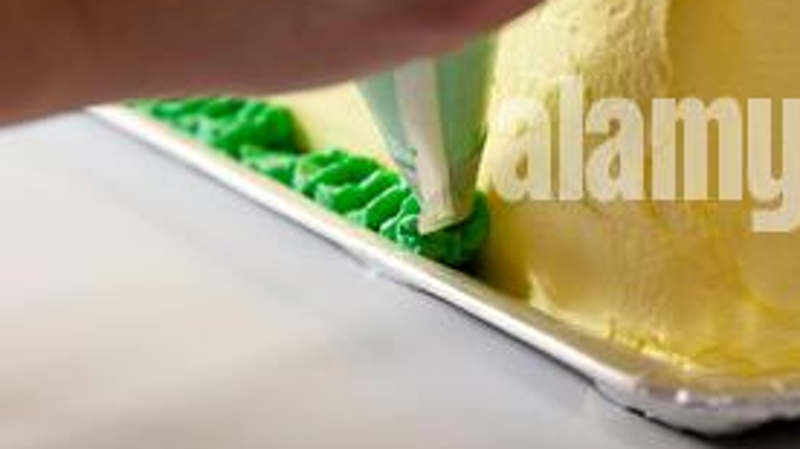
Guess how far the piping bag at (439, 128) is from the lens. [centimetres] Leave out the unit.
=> 58.2
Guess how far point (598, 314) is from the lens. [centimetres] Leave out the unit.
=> 57.7
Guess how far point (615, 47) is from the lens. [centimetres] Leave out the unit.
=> 55.9
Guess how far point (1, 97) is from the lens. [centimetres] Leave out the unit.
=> 48.6
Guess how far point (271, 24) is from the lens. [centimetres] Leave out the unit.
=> 48.8
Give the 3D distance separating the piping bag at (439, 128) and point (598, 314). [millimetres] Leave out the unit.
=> 52
